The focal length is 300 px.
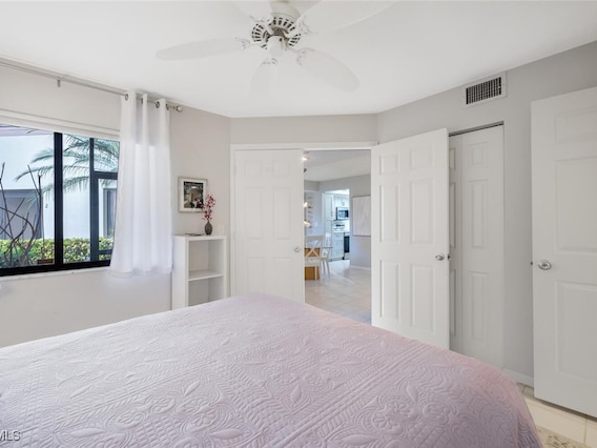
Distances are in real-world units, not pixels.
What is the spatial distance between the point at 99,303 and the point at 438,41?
3.24 meters

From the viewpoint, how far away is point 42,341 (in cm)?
128

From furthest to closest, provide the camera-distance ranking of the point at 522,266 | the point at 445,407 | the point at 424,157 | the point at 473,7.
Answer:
the point at 424,157 > the point at 522,266 > the point at 473,7 > the point at 445,407

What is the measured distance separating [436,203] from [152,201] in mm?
2565

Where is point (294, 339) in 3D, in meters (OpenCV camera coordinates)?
(-0.02, 0.53, 1.35)

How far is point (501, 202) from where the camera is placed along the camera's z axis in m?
2.47

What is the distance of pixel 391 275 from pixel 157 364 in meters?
2.46

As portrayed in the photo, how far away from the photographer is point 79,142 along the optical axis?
2.43 m

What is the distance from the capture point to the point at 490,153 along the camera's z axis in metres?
2.54

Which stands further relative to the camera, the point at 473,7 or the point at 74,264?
the point at 74,264

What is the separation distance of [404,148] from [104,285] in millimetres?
3007

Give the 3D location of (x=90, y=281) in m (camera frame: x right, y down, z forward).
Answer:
(-1.75, 0.48, 2.40)

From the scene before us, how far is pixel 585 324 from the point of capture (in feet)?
6.47

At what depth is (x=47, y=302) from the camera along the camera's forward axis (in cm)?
219

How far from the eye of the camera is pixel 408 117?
3004mm

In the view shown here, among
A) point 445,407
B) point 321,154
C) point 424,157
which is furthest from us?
point 321,154

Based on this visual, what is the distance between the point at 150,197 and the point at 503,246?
3036 millimetres

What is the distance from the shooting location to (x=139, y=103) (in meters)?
2.62

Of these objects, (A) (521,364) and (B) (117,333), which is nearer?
(B) (117,333)

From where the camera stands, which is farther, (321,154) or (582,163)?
(321,154)

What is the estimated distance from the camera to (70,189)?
7.81ft

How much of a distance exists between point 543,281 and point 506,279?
1.08 ft

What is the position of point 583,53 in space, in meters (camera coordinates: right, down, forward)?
(1.91, -1.15, 2.08)
